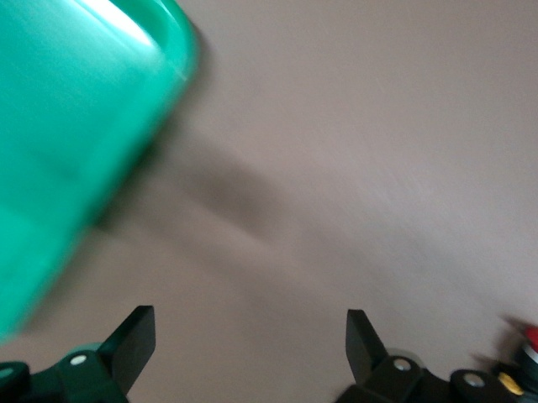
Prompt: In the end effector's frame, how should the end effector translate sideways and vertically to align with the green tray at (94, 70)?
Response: left by 3.8 in, up by 5.5 in

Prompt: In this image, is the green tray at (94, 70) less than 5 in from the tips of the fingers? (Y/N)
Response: N

